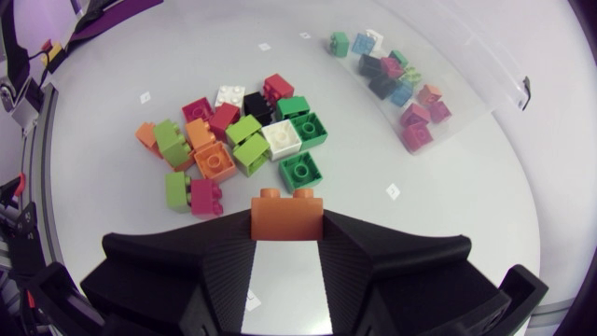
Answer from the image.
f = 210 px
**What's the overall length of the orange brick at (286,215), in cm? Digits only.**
3.2

